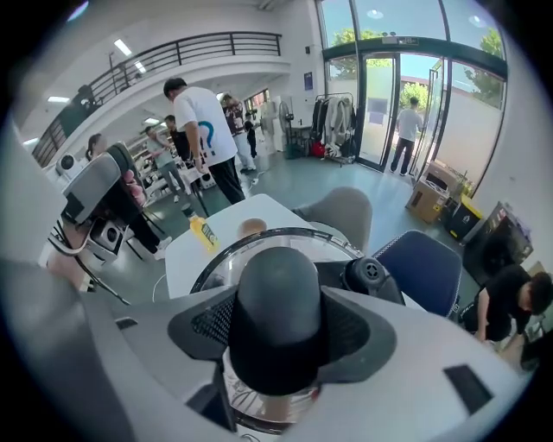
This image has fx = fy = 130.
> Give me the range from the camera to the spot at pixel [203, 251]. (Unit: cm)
About 57.5 cm
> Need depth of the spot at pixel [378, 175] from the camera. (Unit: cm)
About 259.2 cm
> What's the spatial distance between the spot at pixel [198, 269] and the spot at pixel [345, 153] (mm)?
About 3938 mm
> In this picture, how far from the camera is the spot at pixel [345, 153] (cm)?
About 304.3 cm
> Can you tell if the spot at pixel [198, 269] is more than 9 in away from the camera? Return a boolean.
True
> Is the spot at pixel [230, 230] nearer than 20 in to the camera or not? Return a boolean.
False
